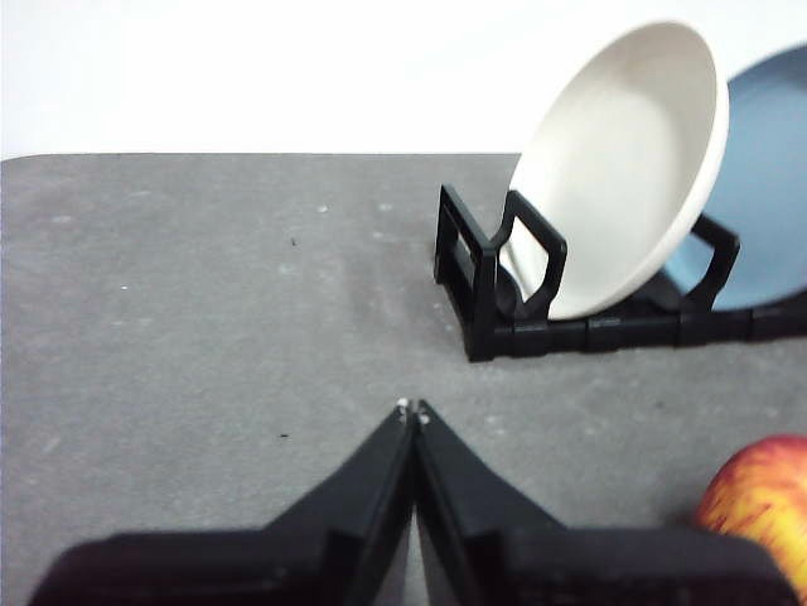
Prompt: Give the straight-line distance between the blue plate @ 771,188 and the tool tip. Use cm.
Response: 40.5 cm

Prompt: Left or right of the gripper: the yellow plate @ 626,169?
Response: Right

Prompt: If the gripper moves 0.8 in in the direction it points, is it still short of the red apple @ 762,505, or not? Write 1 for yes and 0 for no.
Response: 1

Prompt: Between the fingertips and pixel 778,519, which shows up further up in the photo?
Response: The fingertips

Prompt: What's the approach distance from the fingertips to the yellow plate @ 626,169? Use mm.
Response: 298 mm

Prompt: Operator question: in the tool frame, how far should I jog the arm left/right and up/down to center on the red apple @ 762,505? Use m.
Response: Right 0.116 m / down 0.060 m

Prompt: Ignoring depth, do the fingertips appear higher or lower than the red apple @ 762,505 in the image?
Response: Higher

